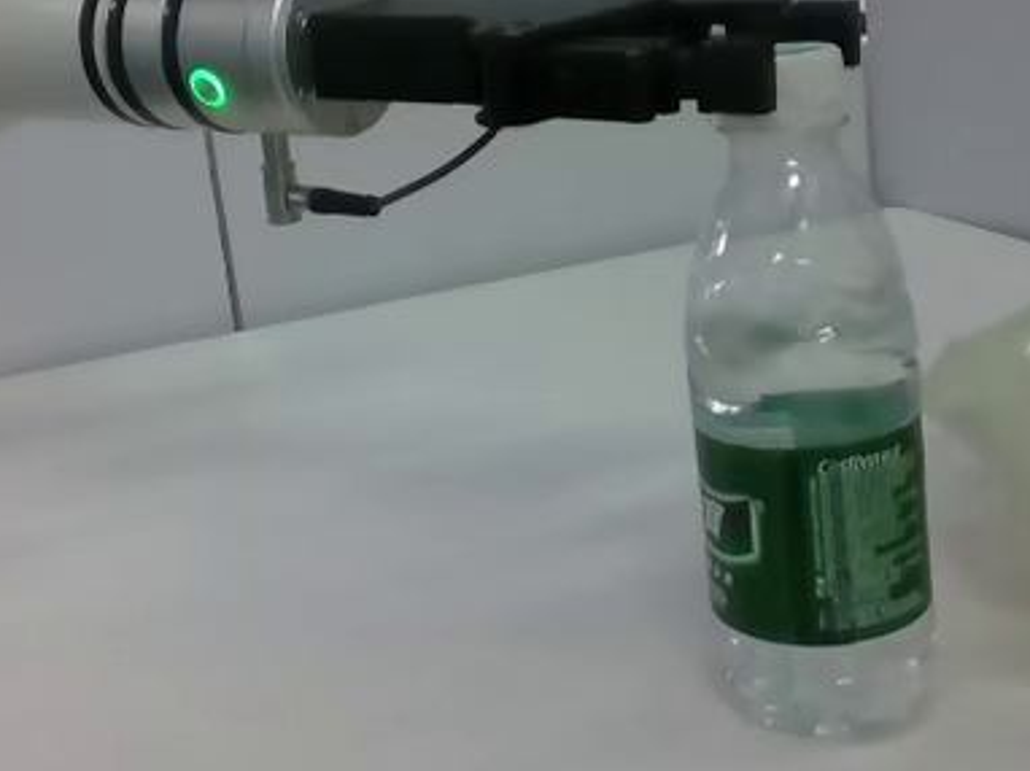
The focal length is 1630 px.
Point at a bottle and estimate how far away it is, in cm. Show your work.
Location: (799, 305)
Edges: (783, 54), (826, 735)
Size in pixels = √((826 - 783)² + (735 - 54)²) = 682 px
True size ≈ 17.6 cm
Distance from the camera = focal length × true size / size in pixels = 1630 × 17.6 / 682 = 42.1 cm
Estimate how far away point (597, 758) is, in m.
0.429
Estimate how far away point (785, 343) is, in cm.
41.0
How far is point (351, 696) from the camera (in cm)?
47.8
